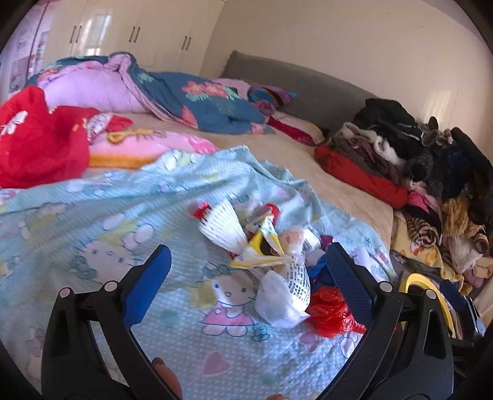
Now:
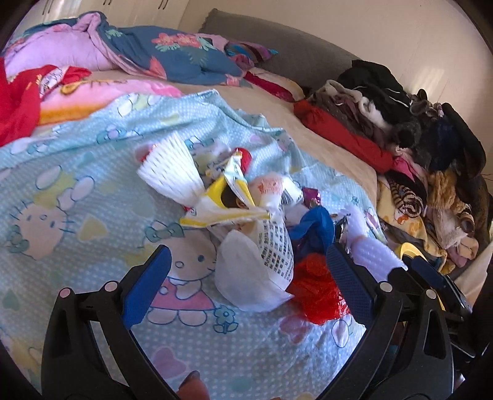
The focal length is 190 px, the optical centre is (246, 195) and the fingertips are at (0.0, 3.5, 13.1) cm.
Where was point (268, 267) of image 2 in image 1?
[293, 294]
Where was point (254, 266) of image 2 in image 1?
[283, 293]
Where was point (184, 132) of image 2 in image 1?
[224, 190]
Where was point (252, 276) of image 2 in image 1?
[281, 300]
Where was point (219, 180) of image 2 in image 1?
[257, 234]
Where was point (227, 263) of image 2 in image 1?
[265, 292]
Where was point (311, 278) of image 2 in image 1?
[323, 303]
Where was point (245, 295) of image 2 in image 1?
[276, 314]
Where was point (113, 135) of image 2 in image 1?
[165, 189]
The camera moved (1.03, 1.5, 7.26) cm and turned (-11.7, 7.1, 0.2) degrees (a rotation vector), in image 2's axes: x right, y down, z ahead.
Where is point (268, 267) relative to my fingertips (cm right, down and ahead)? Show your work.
In image 1: (293, 294)
Lens distortion: too large to triangulate
Depth by eye ≈ 12.5 cm
Right of the camera ≈ 1.6 cm
Down from the camera ≈ 5.0 cm
Offset = (right, down, depth) - fingertips = (1.6, 5.0, 12.5) - (0.0, 3.5, 13.1) = (1.6, 1.5, -0.6) cm
Between the fingers? maybe
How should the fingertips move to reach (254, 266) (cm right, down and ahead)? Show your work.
In image 1: (283, 293)
Lens distortion: too large to triangulate
Depth by eye ≈ 12.0 cm
Right of the camera ≈ 0.6 cm
Down from the camera ≈ 4.7 cm
Offset = (right, down, depth) - fingertips = (0.6, 4.7, 12.0) - (0.0, 3.5, 13.1) = (0.6, 1.2, -1.1) cm
Between the fingers? yes
